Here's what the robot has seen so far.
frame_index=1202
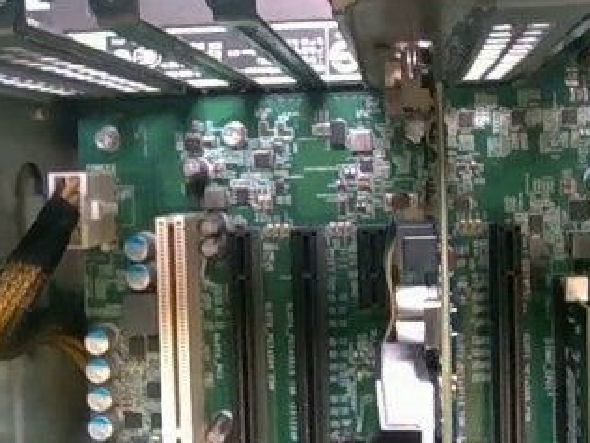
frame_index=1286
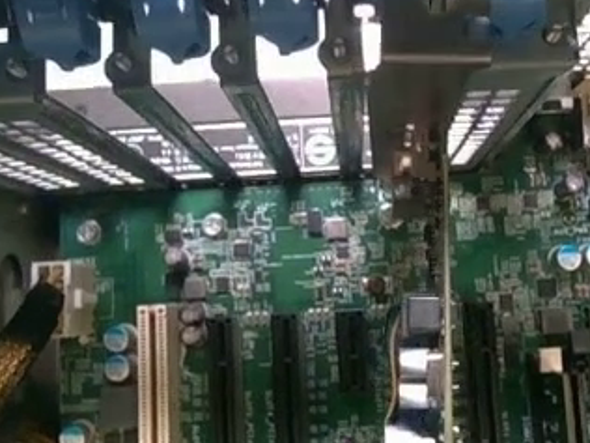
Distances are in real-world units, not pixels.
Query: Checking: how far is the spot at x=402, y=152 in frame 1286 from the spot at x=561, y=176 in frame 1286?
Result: 0.081 metres
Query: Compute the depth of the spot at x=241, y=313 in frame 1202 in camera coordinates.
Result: 0.238 metres
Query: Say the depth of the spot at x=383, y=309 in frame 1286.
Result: 0.239 metres
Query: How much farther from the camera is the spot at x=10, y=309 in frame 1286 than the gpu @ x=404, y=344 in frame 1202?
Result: 0.071 metres
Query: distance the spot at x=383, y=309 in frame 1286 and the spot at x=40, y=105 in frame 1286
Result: 0.132 metres
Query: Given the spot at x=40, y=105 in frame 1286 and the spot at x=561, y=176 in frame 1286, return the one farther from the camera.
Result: the spot at x=561, y=176 in frame 1286
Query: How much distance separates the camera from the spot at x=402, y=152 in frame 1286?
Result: 0.186 metres
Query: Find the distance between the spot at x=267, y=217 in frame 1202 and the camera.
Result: 0.237 metres
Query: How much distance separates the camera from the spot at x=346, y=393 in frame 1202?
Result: 0.236 metres
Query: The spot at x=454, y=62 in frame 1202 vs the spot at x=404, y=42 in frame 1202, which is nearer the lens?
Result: the spot at x=404, y=42 in frame 1202
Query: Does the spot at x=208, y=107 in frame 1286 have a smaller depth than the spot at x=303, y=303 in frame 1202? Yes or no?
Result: yes
